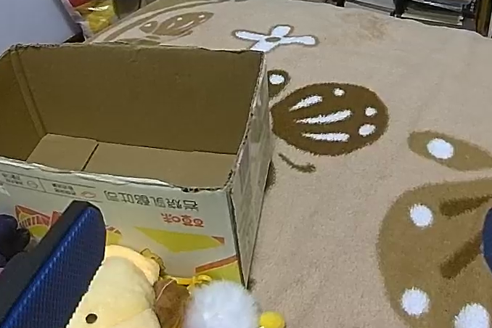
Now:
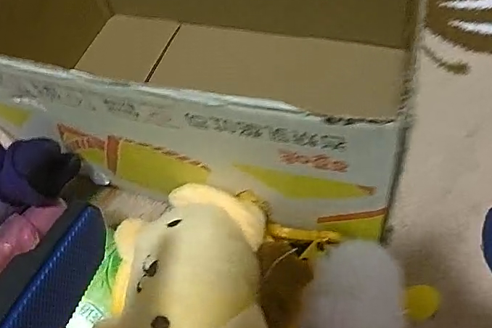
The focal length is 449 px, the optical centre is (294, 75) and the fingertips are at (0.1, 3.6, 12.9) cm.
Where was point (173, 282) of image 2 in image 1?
[98, 294]
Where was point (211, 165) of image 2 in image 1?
[121, 230]
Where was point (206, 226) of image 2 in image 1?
[120, 265]
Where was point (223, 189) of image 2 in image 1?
[131, 248]
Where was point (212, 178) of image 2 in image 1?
[123, 239]
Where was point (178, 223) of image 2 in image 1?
[102, 264]
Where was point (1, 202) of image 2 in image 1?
out of view
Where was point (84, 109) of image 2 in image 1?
[38, 191]
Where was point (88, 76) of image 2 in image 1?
[44, 167]
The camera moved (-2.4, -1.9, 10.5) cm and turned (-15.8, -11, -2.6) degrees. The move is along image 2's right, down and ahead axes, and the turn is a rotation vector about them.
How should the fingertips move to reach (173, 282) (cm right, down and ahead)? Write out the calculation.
Match in image 1: (98, 294)
Lens distortion: too large to triangulate
Depth ~ 14.0 cm
Right of the camera ~ -4.2 cm
Down from the camera ~ 7.2 cm
Offset = (right, down, depth) - fingertips = (-4.2, 7.2, 14.0) - (0.1, 3.6, 12.9) = (-4.3, 3.6, 1.1) cm
Between the fingers? no
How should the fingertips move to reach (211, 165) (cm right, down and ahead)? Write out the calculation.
Match in image 1: (121, 230)
Lens distortion: too large to triangulate
Depth ~ 18.1 cm
Right of the camera = (x - centre x) * depth / focal length = (211 - 294) * 18.1 / 449 = -3.3 cm
Down from the camera = (y - centre y) * depth / focal length = (165 - 75) * 18.1 / 449 = 3.6 cm
Offset = (right, down, depth) - fingertips = (-3.3, 3.6, 18.1) - (0.1, 3.6, 12.9) = (-3.4, 0.0, 5.2) cm
Between the fingers? no
